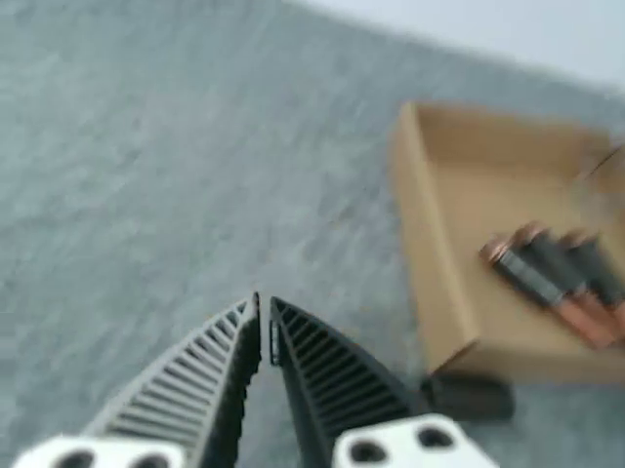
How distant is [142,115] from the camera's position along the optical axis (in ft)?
0.88

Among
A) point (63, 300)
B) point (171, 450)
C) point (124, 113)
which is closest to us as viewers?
point (171, 450)

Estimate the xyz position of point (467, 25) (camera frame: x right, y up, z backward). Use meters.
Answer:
(0.154, 0.211, -0.438)

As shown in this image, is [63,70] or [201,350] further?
[63,70]

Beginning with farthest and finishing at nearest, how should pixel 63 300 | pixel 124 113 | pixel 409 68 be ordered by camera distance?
pixel 409 68, pixel 124 113, pixel 63 300

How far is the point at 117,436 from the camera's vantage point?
0.08 metres

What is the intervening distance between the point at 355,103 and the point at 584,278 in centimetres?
18.5

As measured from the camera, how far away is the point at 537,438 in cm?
20.2

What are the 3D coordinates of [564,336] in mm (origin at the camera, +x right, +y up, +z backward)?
(141, -54, -246)

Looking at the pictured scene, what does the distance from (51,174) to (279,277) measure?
5.18 inches

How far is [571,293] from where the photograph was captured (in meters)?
0.24

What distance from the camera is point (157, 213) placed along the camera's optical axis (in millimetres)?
227

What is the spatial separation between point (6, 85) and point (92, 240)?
0.13m

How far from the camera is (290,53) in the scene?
339mm

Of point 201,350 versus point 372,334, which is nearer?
point 201,350

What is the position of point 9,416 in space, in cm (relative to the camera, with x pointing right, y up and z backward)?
(-11.3, -6.7, -16.4)

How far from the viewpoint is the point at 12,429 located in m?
0.16

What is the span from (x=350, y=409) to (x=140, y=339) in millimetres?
132

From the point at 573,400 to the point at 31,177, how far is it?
0.961ft

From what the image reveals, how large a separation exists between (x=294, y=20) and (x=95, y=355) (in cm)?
30.3

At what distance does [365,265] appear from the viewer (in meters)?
0.24

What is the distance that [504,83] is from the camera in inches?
15.68

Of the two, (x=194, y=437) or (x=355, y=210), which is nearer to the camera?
(x=194, y=437)
